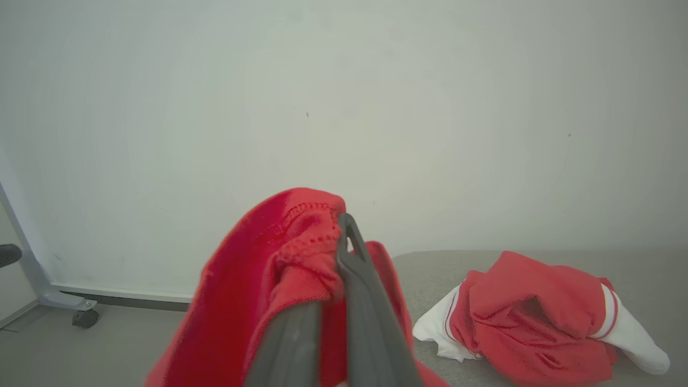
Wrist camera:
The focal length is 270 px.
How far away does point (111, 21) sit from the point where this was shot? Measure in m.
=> 0.532
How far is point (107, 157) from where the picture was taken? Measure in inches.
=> 25.9
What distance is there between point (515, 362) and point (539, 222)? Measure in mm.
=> 489
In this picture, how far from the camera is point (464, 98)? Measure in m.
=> 0.525
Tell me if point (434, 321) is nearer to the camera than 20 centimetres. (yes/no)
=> No.
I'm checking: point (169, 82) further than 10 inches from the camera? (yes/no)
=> Yes.
